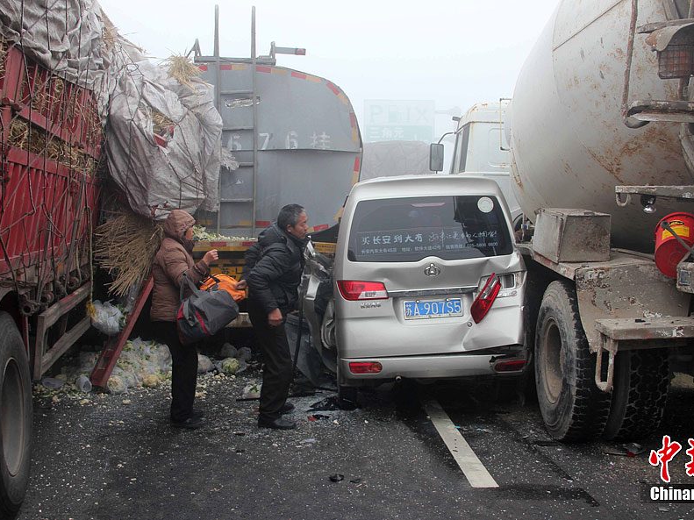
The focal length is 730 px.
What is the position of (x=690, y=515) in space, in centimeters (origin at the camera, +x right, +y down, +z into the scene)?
(171, 128, 362)

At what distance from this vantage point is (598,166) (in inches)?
195

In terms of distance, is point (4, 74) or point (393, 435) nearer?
point (4, 74)

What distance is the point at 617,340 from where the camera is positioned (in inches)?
156

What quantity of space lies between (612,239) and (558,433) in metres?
1.56

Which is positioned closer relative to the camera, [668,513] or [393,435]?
[668,513]

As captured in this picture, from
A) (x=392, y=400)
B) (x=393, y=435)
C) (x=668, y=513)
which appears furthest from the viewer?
(x=392, y=400)

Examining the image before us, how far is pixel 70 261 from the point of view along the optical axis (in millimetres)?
5643

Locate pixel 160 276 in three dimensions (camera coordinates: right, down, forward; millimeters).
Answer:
(-1440, 128, 5680)

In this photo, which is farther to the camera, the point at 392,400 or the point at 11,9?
the point at 392,400

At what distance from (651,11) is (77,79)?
12.6ft

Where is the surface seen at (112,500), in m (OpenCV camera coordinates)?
(-1.27, 1.31, 4.01)

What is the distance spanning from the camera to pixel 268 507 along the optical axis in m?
3.89

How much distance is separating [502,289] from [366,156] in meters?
17.0

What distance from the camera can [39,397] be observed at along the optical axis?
6.09 metres

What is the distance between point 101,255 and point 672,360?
4890 millimetres

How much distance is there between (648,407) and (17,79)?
4.11 metres

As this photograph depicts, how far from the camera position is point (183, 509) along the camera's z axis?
3.88 metres

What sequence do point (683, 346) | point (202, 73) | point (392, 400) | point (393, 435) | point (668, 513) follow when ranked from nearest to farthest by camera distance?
1. point (668, 513)
2. point (683, 346)
3. point (393, 435)
4. point (392, 400)
5. point (202, 73)

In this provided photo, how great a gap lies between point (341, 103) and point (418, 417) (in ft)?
14.3

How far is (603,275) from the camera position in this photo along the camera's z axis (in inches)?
169

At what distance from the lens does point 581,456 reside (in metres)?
4.58

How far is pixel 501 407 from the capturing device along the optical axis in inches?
232
